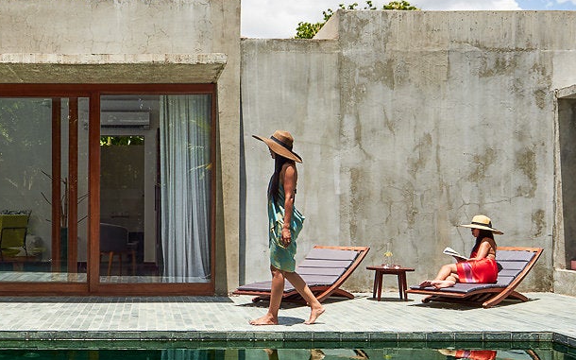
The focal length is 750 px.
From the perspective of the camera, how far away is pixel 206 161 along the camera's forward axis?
29.4 ft

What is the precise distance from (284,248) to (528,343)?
214cm

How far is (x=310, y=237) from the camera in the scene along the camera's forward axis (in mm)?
9322

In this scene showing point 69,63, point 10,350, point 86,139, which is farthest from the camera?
point 86,139

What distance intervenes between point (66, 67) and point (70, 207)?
1891 millimetres

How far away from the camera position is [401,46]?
9590mm

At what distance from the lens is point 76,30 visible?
28.7 ft

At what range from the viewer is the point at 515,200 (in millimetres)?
9748

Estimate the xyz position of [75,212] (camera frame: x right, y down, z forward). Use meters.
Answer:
(-2.51, 0.38, 8.59)

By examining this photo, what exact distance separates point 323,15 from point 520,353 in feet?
71.0

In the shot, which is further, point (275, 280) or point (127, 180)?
point (127, 180)

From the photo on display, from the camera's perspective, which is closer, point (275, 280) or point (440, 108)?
point (275, 280)

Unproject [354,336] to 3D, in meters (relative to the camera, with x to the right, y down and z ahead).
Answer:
(0.54, 1.29, 6.16)

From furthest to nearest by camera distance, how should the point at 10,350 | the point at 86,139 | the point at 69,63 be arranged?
1. the point at 86,139
2. the point at 69,63
3. the point at 10,350

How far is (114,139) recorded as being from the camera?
875 centimetres

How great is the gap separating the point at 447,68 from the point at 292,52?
1981 mm

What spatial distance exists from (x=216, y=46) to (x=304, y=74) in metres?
1.16

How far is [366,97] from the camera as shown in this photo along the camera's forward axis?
31.2 ft

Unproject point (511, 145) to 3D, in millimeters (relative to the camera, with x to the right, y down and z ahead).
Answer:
(2808, -438, 9760)

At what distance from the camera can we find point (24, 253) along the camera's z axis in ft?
28.0

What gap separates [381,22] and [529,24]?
1.87 metres

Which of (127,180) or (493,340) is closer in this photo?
(493,340)

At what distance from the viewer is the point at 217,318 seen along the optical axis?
6.84 m
